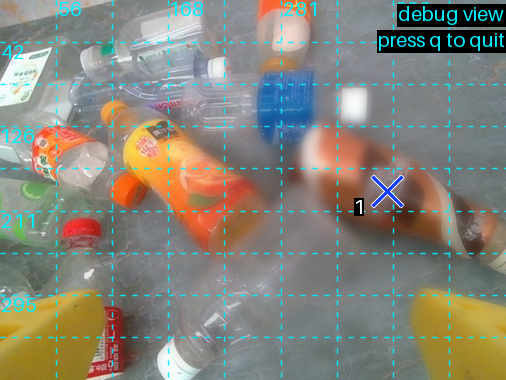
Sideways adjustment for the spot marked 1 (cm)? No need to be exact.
9 cm to the right

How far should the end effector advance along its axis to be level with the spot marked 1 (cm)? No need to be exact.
~11 cm

